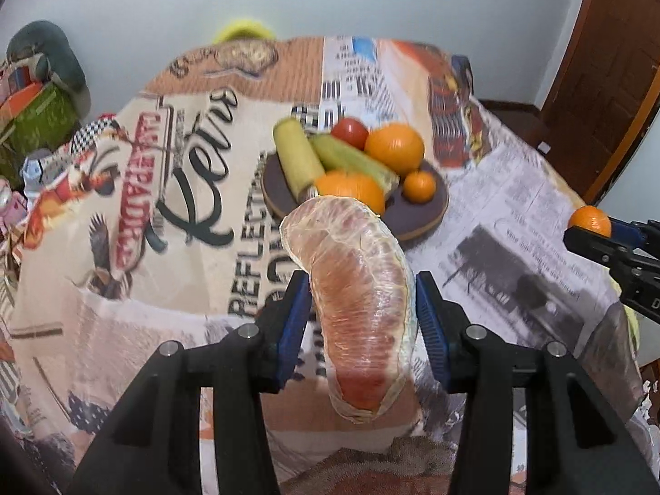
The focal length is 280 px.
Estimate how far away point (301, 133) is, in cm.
28.4
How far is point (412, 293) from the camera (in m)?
0.107
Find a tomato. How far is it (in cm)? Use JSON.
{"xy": [349, 130], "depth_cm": 31.3}
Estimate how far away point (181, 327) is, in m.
0.169
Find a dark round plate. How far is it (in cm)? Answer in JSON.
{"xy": [407, 220], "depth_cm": 26.0}
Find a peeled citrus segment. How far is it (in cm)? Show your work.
Pixel: (362, 278)
Endpoints: (318, 316), (414, 286)
Span in the image = √((414 − 318)² + (316 − 286)²) = 101 px
Physical span ≈ 4.1 cm
Depth = focal length × physical span ÷ span in the image = 280 × 4.1 ÷ 101 = 11.4 cm
